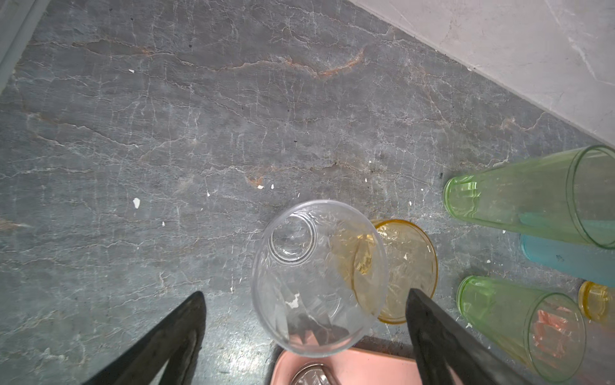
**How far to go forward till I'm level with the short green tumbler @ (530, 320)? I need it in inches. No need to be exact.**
roughly 3 inches

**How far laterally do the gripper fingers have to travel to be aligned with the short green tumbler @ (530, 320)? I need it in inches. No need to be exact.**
right: 9 inches

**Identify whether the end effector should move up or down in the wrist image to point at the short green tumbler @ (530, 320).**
down

